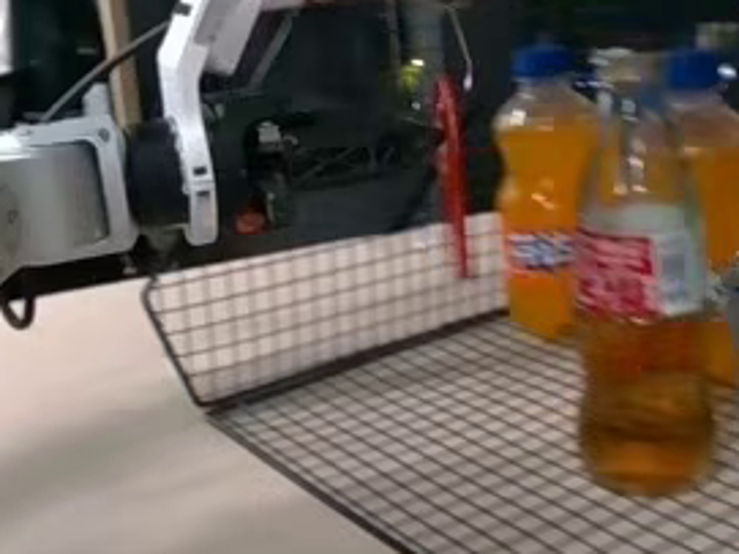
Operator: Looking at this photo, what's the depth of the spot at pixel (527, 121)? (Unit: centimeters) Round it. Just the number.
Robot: 58
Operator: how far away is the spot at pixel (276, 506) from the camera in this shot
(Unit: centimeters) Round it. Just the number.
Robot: 46
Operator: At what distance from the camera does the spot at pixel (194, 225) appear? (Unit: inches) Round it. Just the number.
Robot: 18
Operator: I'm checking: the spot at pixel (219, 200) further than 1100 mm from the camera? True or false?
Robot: false
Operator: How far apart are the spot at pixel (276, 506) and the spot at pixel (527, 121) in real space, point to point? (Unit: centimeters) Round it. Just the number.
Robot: 25
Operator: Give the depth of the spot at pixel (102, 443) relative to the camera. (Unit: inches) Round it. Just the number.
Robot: 21
